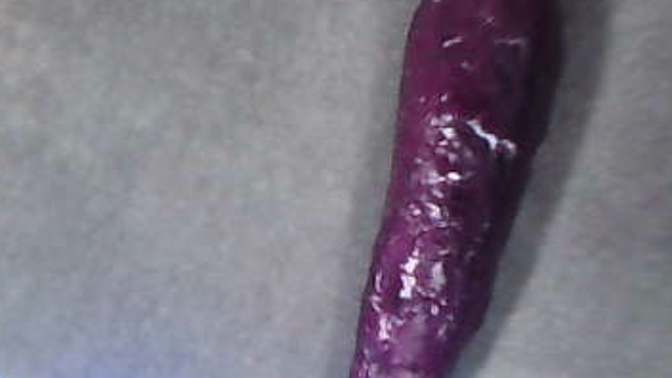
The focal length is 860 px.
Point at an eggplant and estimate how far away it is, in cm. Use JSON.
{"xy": [480, 65], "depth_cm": 21.6}
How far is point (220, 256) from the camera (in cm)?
29.1
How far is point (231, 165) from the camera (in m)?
0.288
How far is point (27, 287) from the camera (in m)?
0.321
